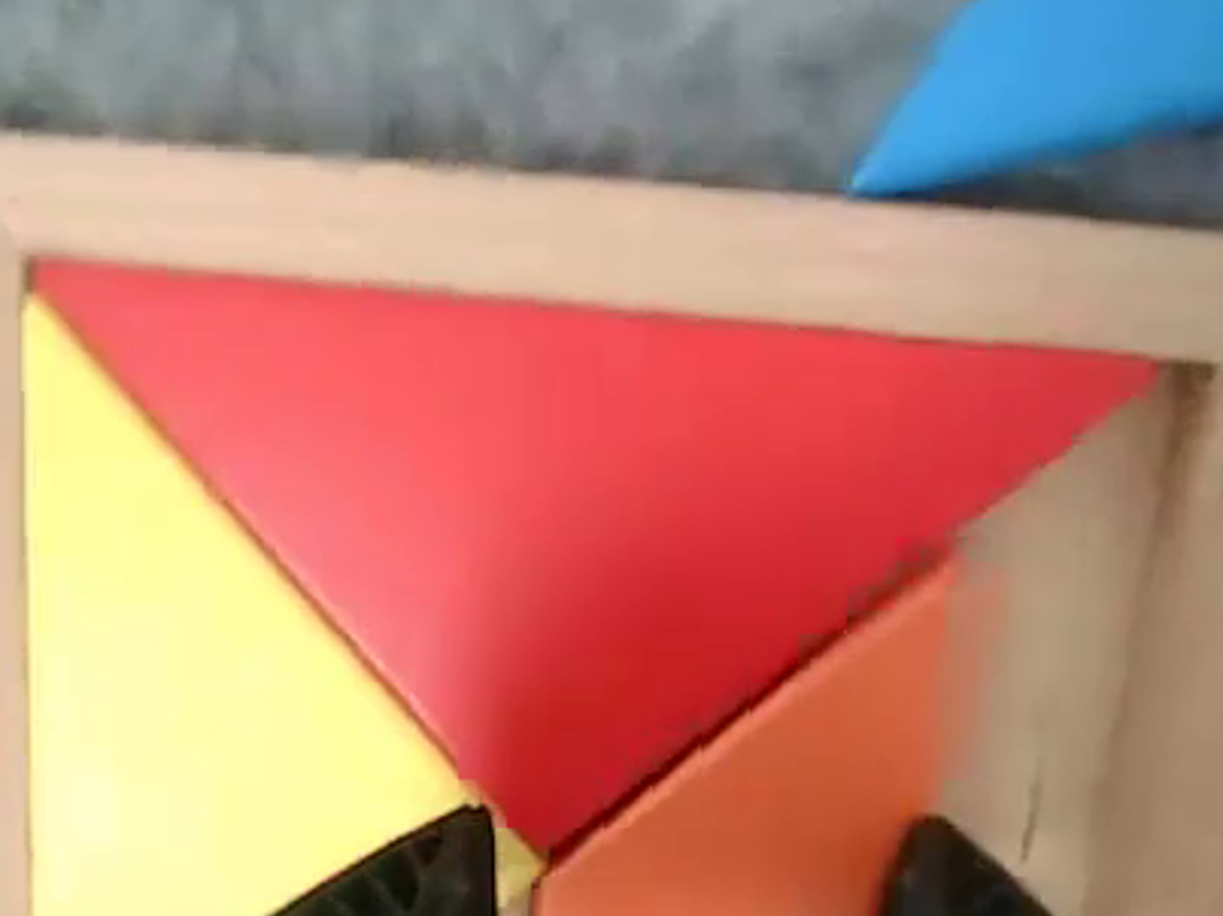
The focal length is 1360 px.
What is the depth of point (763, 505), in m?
0.12
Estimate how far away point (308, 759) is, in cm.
12.6
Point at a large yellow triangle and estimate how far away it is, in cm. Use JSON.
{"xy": [223, 753], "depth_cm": 12.6}
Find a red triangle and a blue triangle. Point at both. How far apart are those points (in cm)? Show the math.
Red triangle: pixel (578, 520), depth: about 11.8 cm
Blue triangle: pixel (1118, 25), depth: about 10.7 cm
Difference across the image: about 5.6 cm
Depth difference = 11.8 - 10.7 = 1.1 cm
Distance = sqrt(difference across the image^2 + depth difference^2) = sqrt(5.6^2 + 1.1^2) = 5.7 cm
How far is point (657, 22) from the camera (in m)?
0.12
